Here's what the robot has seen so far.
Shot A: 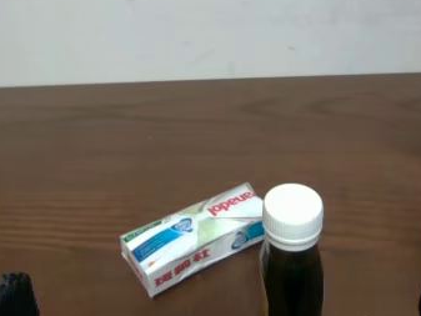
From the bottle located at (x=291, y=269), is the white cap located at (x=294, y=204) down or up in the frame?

up

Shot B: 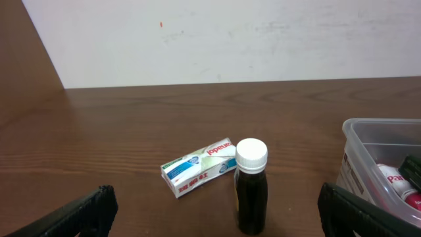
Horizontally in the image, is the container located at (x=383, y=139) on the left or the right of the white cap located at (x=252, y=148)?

right

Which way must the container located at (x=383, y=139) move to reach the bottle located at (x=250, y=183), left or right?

left

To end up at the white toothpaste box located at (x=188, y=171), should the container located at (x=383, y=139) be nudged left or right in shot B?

left

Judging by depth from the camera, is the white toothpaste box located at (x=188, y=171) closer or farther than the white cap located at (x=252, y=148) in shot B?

farther

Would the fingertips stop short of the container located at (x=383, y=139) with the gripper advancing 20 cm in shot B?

no

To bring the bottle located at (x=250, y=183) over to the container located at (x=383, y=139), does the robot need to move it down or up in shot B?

up

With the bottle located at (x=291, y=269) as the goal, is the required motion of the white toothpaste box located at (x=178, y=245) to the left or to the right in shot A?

right

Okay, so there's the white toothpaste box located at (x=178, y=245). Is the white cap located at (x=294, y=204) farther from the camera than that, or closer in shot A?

closer

